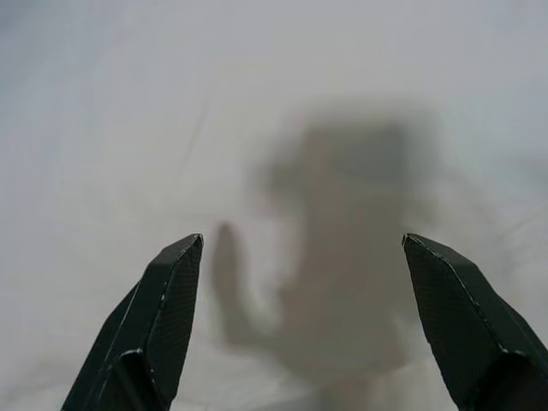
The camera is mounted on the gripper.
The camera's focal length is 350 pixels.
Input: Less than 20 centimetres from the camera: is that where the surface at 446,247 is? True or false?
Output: true
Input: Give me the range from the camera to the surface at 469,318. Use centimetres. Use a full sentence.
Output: The surface at 469,318 appears at a camera distance of 7.6 centimetres.
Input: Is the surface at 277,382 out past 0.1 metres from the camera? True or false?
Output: true
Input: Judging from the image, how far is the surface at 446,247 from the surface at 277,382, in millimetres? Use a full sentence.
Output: The distance separating the surface at 446,247 and the surface at 277,382 is roughly 111 millimetres.
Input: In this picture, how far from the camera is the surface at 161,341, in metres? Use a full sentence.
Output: The estimated depth of the surface at 161,341 from the camera is 0.075 metres.
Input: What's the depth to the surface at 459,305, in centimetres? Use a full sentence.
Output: Measured from the camera, the surface at 459,305 is 8.0 centimetres away.
